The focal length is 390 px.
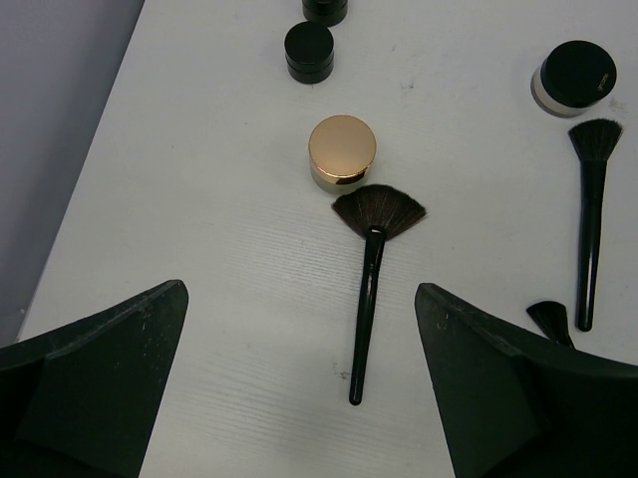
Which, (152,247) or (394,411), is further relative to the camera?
(152,247)

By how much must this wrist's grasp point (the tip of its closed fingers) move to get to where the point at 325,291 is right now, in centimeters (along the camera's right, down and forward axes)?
(1.4, 2.2, 18.7)

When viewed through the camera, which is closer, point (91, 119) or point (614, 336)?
point (614, 336)

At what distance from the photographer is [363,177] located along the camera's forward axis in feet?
1.07

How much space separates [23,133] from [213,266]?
8.04 inches

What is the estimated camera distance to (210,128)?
36.8cm

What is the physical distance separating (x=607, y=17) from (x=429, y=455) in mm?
442

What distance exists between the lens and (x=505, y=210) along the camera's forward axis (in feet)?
1.13

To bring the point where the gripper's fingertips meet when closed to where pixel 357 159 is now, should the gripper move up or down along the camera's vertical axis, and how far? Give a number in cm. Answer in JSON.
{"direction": "up", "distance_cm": 8.5}

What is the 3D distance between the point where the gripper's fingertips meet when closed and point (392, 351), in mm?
203

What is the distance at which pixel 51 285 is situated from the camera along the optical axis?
13.65 inches

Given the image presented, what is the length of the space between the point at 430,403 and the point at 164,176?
0.31 meters

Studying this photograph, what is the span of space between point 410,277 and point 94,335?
280 millimetres

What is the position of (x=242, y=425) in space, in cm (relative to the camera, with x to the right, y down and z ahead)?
(-6.0, 14.8, 31.9)

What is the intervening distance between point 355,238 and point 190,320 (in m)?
0.16

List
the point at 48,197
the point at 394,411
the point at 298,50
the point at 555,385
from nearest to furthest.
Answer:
the point at 555,385 < the point at 394,411 < the point at 298,50 < the point at 48,197

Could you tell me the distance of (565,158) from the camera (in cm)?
35.2

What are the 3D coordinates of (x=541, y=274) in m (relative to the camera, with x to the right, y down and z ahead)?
(0.196, 0.025, 0.334)

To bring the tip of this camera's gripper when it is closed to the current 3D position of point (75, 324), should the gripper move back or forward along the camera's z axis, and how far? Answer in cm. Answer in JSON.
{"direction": "back", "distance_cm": 5.1}

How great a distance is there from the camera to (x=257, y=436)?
0.32 m

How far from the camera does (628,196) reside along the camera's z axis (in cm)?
34.4

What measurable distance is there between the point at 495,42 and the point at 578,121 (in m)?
0.11

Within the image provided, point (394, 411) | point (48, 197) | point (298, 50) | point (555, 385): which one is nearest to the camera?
point (555, 385)

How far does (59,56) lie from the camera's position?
0.36m

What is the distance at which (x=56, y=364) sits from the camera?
76 millimetres

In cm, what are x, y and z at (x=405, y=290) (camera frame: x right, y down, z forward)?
(7.7, 3.8, 33.5)
